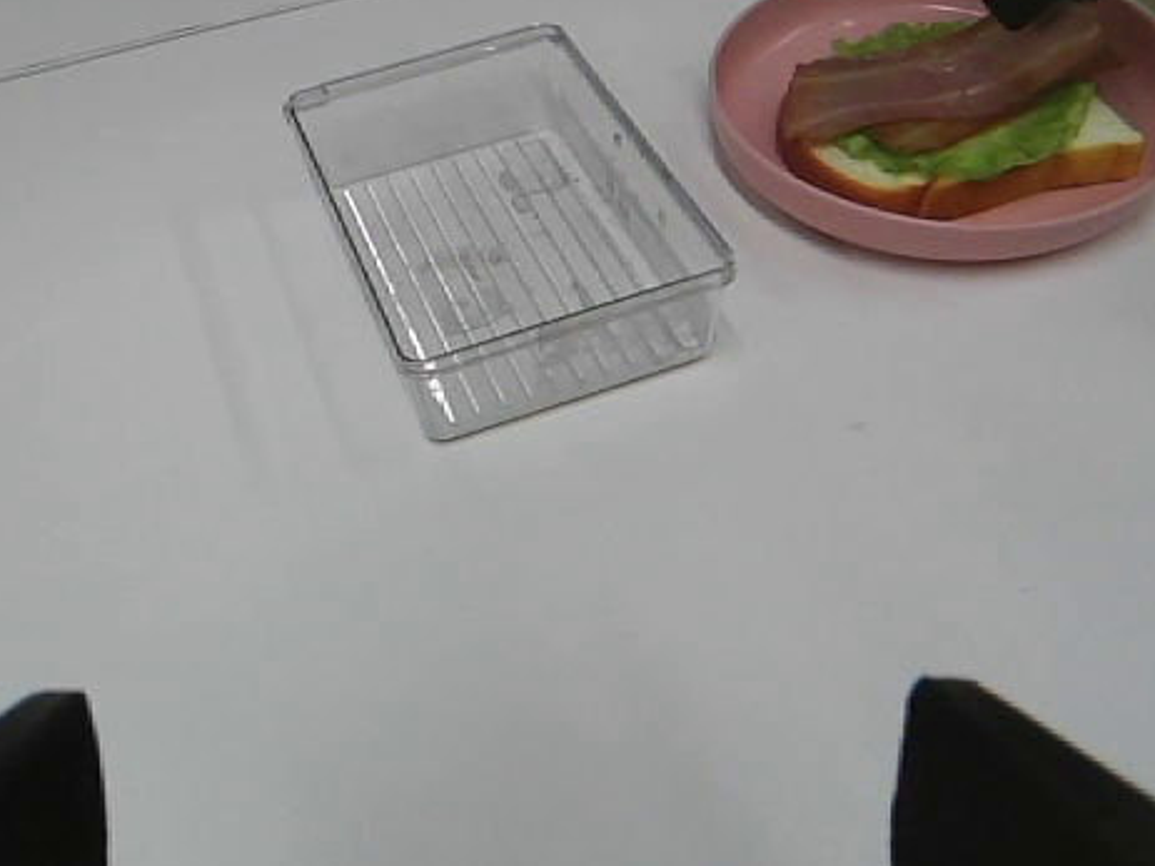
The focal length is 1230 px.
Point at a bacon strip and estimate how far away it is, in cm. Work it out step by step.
Pixel: (984, 71)
Edges: (783, 100), (1103, 47)
Span in pixels = sqrt((1103 - 783)^2 + (100 - 47)^2) = 324 px
True span: about 13.7 cm
Depth = focal length * true span / span in pixels = 1230 * 13.7 / 324 = 52.0 cm
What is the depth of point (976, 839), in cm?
10.4
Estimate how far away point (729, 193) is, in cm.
56.2
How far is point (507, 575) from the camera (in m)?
0.43
